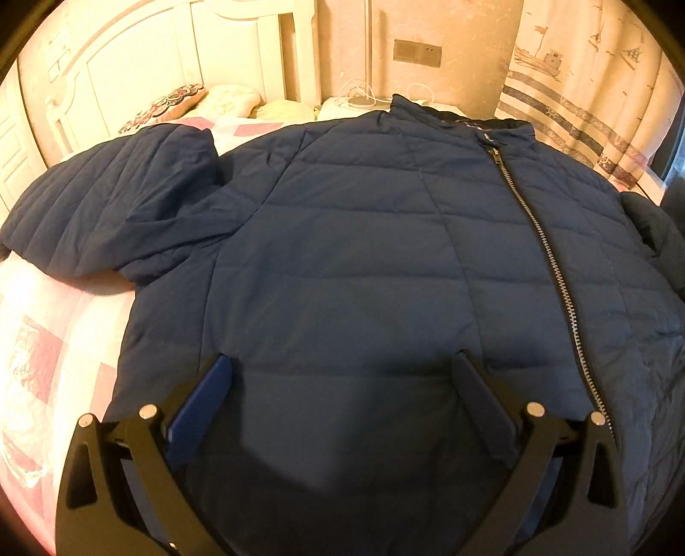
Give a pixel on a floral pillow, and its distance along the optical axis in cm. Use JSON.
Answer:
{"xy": [167, 105], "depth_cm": 51.1}

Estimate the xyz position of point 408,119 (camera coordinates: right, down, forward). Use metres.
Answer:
(0.072, -0.174, 0.239)

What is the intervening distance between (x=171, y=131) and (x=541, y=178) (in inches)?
13.55

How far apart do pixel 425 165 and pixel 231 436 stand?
0.723 ft

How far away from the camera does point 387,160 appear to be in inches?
7.61

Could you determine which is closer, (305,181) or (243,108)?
(305,181)

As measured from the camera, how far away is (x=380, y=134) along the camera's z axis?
0.217 metres

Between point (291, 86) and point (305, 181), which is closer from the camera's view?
point (305, 181)

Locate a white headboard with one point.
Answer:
(141, 56)

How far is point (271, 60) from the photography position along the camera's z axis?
651mm

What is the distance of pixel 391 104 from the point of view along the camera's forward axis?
10.35 inches

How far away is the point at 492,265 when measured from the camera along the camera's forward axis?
134mm

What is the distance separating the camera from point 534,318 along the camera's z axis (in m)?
0.113

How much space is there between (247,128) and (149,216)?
0.217 meters

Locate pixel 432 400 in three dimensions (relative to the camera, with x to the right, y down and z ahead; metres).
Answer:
(0.039, 0.051, 0.101)

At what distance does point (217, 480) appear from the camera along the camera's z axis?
7.6 cm

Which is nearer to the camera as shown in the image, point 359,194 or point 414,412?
point 414,412

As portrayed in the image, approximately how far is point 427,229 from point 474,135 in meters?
0.176

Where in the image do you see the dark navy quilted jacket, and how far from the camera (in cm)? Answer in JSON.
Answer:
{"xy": [364, 257], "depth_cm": 13.7}

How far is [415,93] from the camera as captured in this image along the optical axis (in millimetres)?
779
